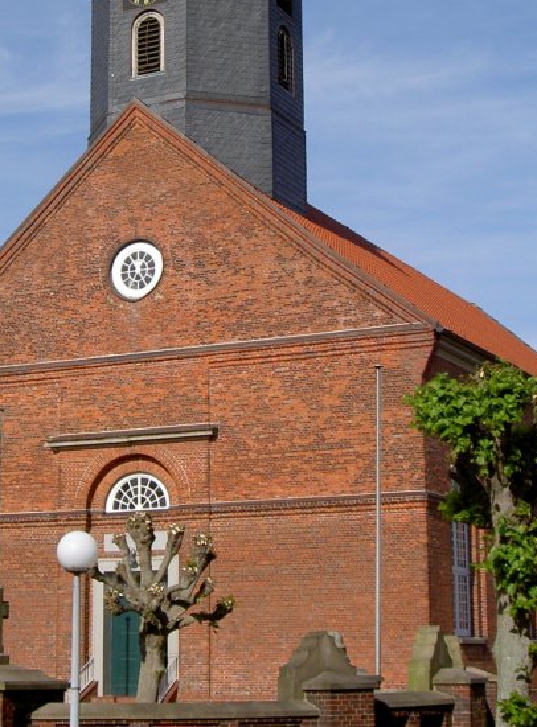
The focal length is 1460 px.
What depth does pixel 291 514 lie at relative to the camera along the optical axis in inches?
1104

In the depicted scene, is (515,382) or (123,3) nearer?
(515,382)

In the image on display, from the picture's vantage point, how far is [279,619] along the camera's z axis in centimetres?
2774

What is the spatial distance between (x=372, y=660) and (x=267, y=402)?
5.32 metres

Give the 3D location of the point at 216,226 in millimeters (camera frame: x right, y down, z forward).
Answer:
(-1070, -2809, 29879)

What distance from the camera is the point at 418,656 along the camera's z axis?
1808 cm

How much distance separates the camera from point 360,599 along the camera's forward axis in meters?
27.2

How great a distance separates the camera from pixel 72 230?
3167cm

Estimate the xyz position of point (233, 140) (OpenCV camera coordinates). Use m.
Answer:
(-0.75, -4.77, 31.10)

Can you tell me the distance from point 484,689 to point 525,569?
8.27 feet

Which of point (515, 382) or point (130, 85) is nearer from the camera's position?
point (515, 382)

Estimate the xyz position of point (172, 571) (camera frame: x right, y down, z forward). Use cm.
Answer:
(-193, 417, 2964)

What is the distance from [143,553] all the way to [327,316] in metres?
8.22

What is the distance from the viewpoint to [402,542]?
2698cm

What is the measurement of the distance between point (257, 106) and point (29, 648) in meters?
12.3

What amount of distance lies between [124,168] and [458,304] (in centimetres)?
1429

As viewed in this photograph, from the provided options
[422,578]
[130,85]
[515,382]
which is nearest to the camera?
[515,382]

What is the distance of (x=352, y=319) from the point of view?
92.5 feet

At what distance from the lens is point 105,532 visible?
98.6 ft

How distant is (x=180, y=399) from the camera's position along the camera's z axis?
29606 mm

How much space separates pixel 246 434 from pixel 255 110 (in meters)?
7.28

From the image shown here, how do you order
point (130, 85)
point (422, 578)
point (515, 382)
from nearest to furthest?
point (515, 382) → point (422, 578) → point (130, 85)
